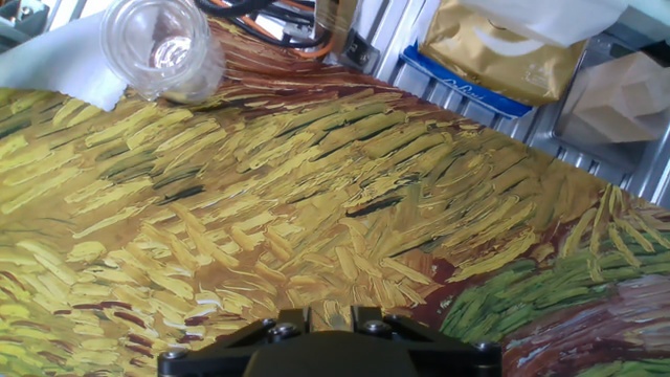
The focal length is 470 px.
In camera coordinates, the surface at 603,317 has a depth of 52.3 centimeters.
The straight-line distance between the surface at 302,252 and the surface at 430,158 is 16.9 centimeters.
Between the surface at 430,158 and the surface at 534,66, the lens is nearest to the surface at 534,66.
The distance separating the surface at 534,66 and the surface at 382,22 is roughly 16.2 centimeters.
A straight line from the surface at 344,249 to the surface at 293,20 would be 24.4 centimeters long.
